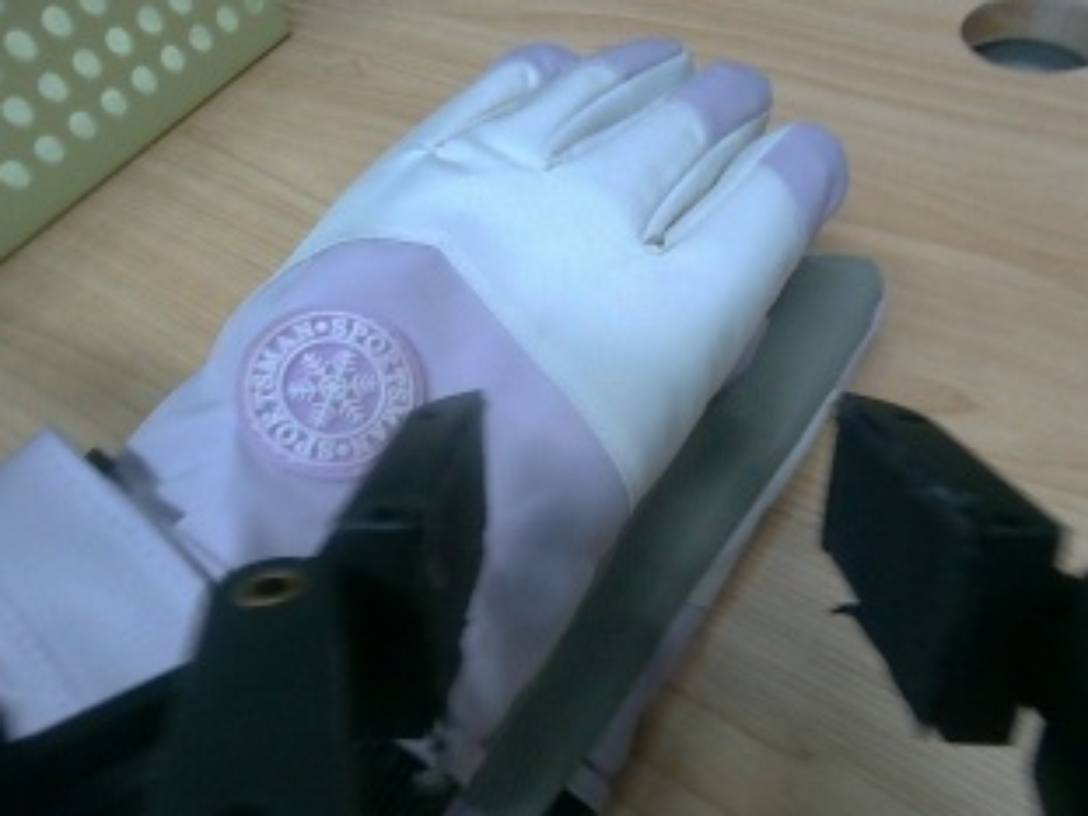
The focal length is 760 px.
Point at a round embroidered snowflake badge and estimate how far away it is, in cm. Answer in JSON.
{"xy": [330, 386], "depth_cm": 12.7}
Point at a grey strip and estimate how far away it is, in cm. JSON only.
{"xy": [701, 527], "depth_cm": 15.4}
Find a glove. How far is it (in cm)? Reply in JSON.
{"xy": [544, 299], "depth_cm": 13.5}
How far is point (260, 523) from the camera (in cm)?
11.9
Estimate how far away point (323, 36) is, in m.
0.334
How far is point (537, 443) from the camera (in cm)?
12.2
